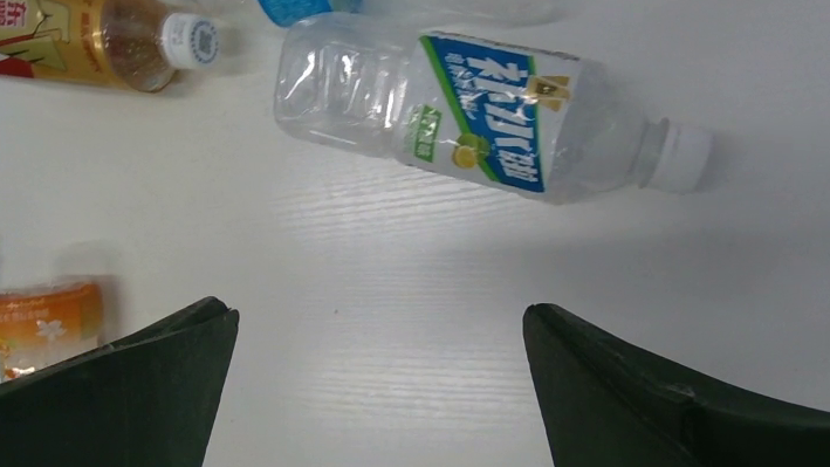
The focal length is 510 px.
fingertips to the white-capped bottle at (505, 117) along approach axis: 9 centimeters
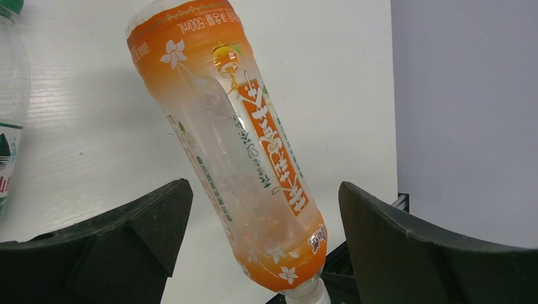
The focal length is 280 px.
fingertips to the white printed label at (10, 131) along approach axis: 5 centimeters
